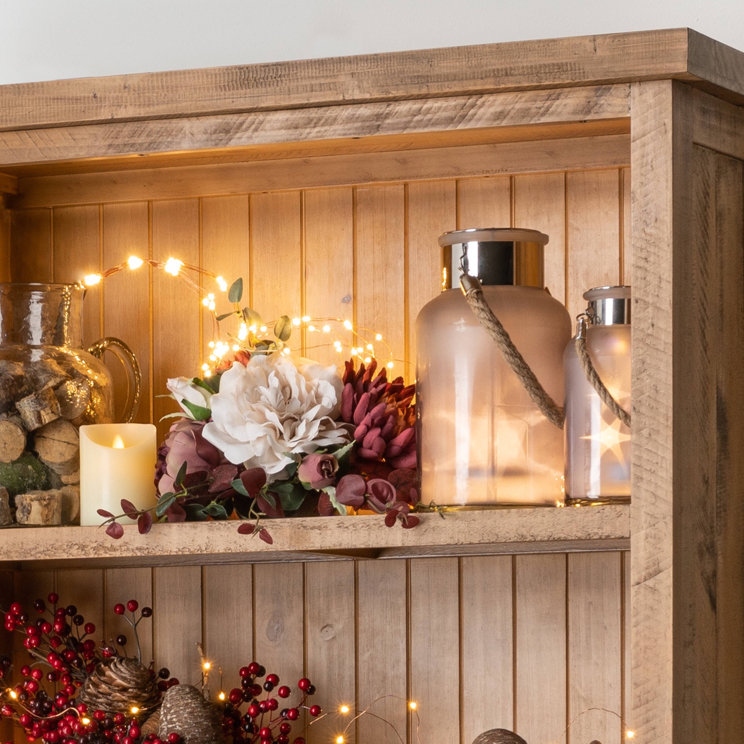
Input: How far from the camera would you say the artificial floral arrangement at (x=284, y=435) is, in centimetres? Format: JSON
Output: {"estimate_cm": 156}
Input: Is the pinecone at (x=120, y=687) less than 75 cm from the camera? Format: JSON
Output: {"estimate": false}
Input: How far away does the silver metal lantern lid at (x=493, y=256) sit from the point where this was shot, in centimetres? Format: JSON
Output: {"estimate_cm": 152}
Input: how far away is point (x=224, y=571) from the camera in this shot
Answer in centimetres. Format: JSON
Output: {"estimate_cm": 181}
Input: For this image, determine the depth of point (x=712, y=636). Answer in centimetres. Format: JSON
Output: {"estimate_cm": 145}
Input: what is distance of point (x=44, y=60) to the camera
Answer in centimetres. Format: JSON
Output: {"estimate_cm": 193}
